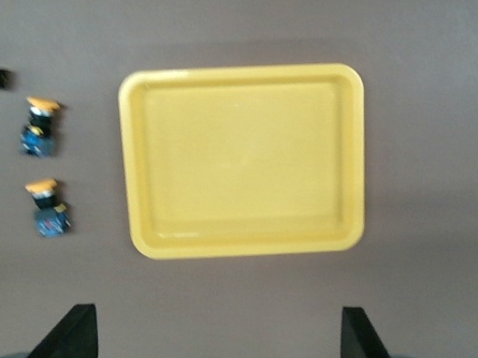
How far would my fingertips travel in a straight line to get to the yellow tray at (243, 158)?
I estimate 44.9 centimeters.
